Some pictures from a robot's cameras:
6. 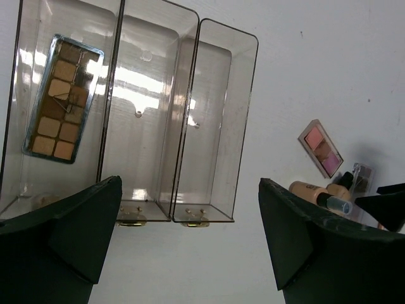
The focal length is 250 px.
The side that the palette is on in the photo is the right.
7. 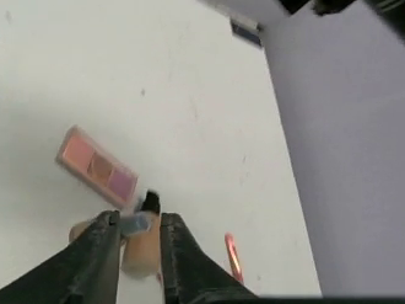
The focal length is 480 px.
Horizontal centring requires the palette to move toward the right.
